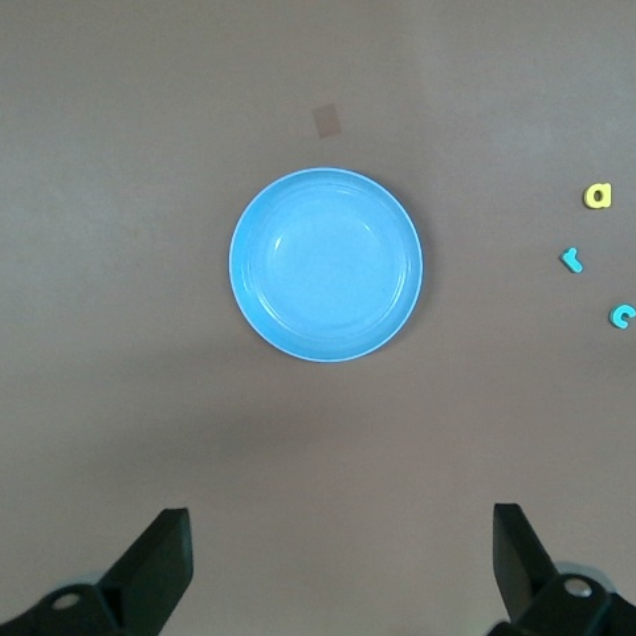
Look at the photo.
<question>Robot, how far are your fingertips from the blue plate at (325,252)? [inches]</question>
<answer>15.9</answer>
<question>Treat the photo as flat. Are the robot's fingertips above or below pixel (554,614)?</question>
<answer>above</answer>
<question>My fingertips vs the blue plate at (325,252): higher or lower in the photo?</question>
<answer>lower</answer>
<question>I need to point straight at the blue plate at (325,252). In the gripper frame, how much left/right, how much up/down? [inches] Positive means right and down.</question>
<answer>[-1.8, -4.1]</answer>
